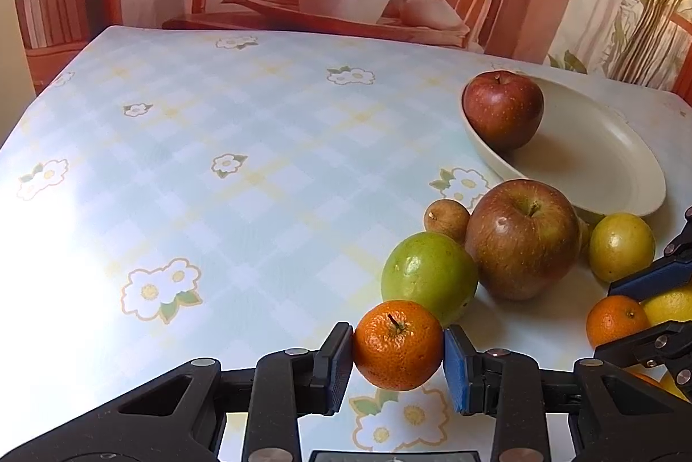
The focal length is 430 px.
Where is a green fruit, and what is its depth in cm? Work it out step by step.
Location: (427, 270)
Edge pixels: (389, 256), (474, 294)
Size in the image = √((474 − 389)² + (294 − 256)²) = 93 px
Physical size ≈ 4.3 cm
Distance from the camera = focal length × physical size ÷ size in the image = 430 × 4.3 ÷ 93 = 19.9 cm
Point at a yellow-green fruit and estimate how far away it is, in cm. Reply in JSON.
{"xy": [623, 244], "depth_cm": 23.3}
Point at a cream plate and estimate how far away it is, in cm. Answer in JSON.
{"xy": [582, 151], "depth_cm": 35.8}
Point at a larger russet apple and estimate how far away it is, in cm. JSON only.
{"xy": [522, 241], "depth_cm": 19.7}
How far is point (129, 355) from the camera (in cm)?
16.9
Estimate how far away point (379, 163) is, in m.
0.295
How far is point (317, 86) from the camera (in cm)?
35.2
